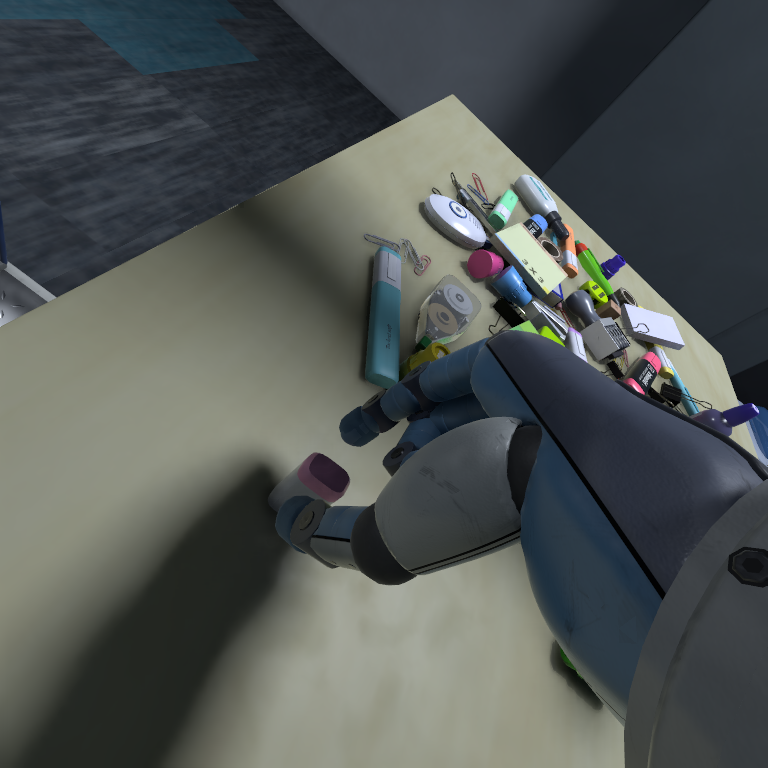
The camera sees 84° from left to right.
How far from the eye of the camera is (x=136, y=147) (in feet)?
4.168

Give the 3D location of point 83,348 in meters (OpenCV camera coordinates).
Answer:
(-0.122, -0.014, 0.172)

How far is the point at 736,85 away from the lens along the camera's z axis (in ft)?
4.186

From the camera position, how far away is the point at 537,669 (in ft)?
0.698

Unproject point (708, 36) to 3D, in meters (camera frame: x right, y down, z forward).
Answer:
(0.956, -1.024, 1.251)

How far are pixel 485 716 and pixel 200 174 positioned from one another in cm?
156.5

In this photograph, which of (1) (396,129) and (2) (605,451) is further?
(1) (396,129)

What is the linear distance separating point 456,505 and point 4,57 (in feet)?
5.846

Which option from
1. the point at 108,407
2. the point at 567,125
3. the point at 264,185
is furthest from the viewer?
the point at 567,125

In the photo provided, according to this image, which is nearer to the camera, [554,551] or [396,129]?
[554,551]

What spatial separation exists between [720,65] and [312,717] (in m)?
1.861

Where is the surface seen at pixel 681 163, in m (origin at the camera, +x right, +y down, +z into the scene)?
(0.999, -0.741, 1.427)

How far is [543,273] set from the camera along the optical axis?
1.373 ft

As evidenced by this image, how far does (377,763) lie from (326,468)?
109 mm

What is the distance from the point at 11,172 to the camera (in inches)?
39.91

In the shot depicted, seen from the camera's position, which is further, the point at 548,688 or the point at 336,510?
the point at 548,688

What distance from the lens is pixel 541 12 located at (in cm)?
201.4

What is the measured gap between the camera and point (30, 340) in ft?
0.535

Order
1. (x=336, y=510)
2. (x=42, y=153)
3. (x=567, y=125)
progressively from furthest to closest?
(x=567, y=125) → (x=42, y=153) → (x=336, y=510)

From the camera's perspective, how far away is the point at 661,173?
4.805 feet

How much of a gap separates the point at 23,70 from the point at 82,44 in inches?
11.22

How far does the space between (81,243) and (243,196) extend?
0.557 meters

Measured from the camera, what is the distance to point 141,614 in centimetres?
14.0
